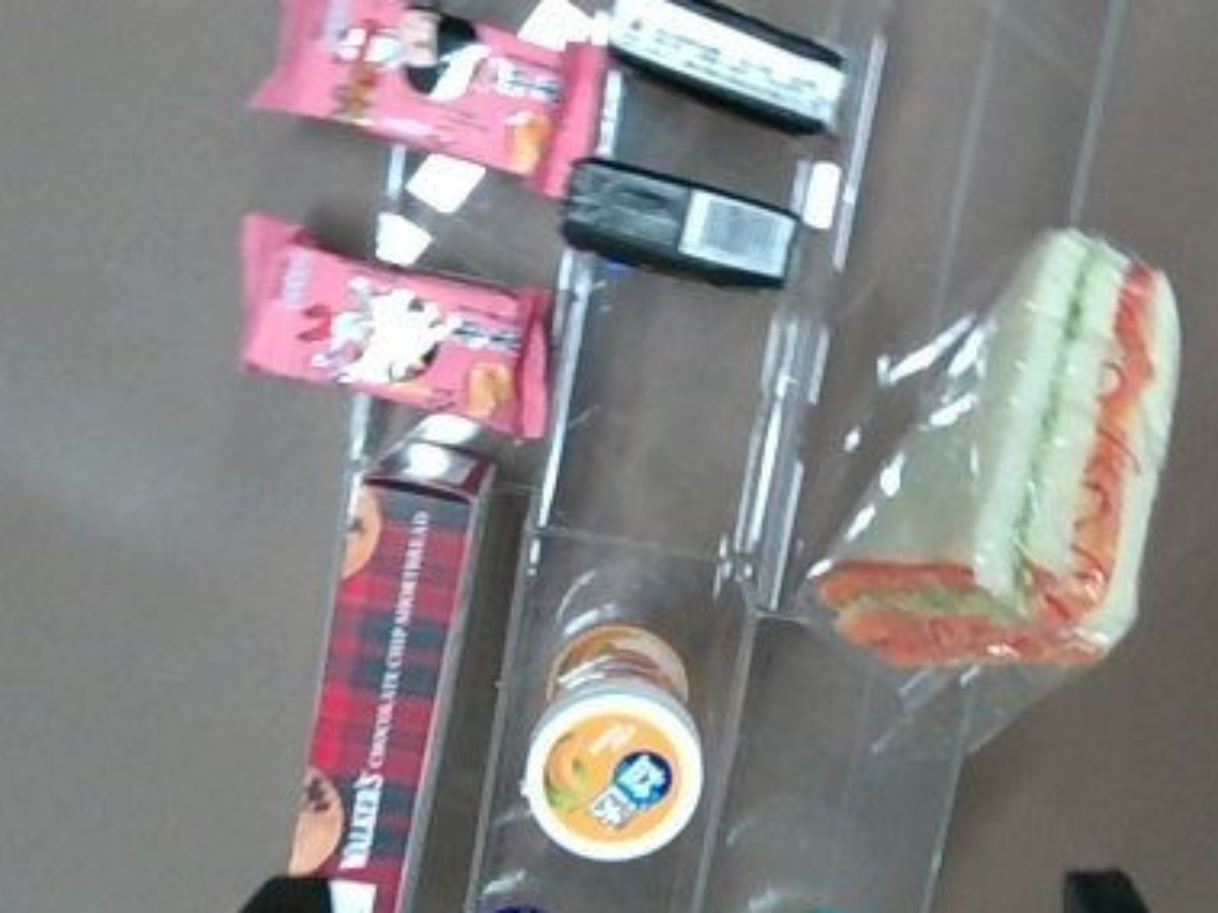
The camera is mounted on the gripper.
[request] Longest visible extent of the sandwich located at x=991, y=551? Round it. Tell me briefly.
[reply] Looks like 13cm.
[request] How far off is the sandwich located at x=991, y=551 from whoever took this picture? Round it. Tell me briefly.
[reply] Around 30cm.
